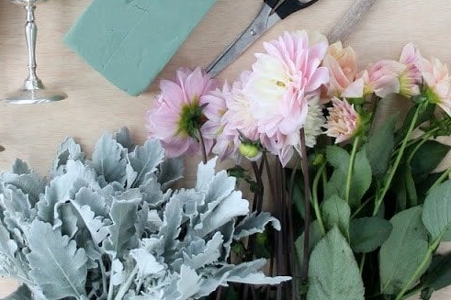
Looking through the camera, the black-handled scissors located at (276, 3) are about 116 centimeters away.
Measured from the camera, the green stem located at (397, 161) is 112 centimeters away.
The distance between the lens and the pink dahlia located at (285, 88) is 106 centimeters.
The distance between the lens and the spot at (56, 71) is 118 centimeters.
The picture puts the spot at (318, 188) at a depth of 117 centimeters.
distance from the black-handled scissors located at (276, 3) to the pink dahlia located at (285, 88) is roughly 14 centimeters
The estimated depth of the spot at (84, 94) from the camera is 119 centimeters.
